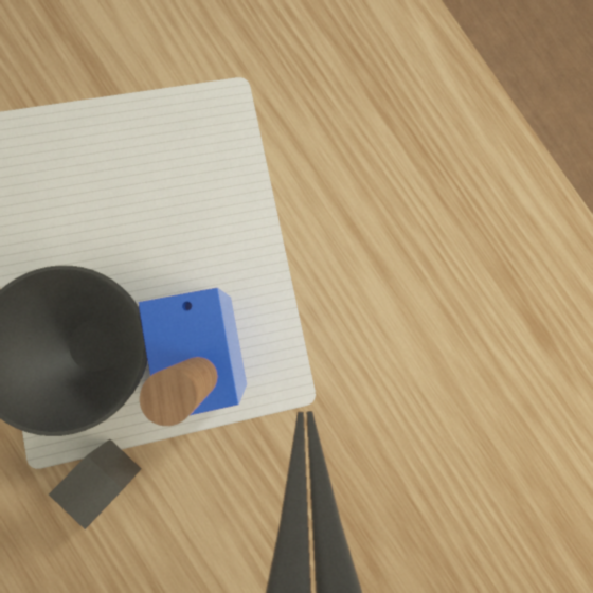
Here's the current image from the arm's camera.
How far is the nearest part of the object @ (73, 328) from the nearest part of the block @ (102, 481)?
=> About 0.9 in.
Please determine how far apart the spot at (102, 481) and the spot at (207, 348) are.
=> About 5.2 in.
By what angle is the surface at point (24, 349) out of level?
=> About 51 deg.
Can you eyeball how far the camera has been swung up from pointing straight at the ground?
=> About 7 deg.
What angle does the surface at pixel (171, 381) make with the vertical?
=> About 90 deg.
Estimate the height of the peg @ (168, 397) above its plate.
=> About 2.4 in.
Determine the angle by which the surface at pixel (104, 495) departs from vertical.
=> About 90 deg.
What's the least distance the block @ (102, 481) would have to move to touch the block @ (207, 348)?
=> About 2.6 in.
